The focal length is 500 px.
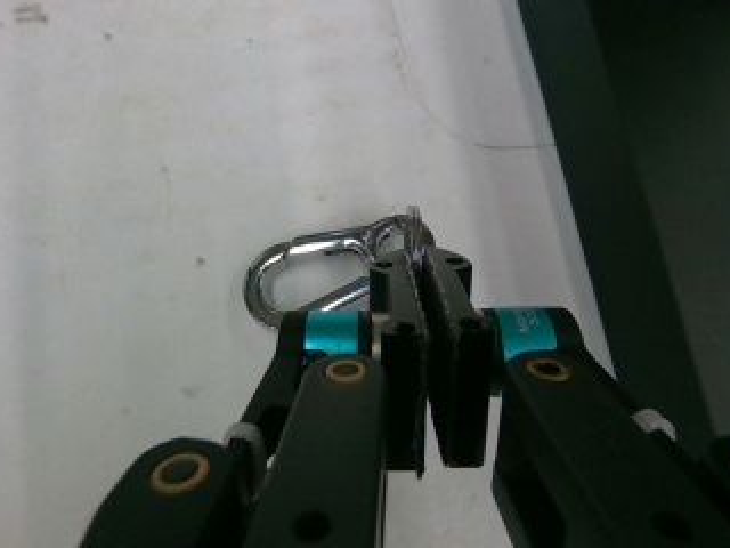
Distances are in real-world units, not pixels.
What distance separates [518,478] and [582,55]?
0.358ft

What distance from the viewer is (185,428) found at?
12.2 centimetres

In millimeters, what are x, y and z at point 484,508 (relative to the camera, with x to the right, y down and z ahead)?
(31, 60, 127)

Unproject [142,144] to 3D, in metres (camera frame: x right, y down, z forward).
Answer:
(-0.060, -0.035, 0.133)

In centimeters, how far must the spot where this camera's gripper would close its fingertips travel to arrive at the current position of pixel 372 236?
2.6

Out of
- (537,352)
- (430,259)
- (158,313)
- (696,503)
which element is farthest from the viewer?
(158,313)

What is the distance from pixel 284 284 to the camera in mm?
131

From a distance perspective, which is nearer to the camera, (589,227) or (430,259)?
(430,259)

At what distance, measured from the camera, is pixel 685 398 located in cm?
11.1

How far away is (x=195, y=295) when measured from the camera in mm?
128

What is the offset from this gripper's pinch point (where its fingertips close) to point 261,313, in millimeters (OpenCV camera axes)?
(-35, 2, 14)

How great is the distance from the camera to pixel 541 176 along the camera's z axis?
145 millimetres

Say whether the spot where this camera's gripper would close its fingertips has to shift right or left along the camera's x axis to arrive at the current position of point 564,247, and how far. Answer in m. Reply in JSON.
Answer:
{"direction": "right", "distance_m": 0.049}

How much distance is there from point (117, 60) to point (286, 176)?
2.25 inches

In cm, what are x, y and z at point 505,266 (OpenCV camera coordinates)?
(4.0, -0.2, 14.0)

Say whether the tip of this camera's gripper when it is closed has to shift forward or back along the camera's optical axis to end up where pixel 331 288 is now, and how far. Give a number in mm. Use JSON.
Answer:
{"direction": "forward", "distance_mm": 20}

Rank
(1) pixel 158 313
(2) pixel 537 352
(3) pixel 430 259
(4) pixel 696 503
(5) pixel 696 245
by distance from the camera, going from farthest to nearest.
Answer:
(5) pixel 696 245 → (1) pixel 158 313 → (3) pixel 430 259 → (2) pixel 537 352 → (4) pixel 696 503

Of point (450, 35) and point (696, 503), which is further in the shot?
point (450, 35)

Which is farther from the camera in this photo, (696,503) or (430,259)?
(430,259)

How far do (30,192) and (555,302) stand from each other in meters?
0.14

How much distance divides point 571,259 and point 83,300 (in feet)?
0.43

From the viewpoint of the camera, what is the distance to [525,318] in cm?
7.8

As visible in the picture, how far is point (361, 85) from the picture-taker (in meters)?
0.14

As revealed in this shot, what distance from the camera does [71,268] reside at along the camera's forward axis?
125mm

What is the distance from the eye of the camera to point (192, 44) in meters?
0.14

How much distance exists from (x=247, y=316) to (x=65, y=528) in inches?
2.54

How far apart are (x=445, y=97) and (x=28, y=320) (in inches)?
5.02
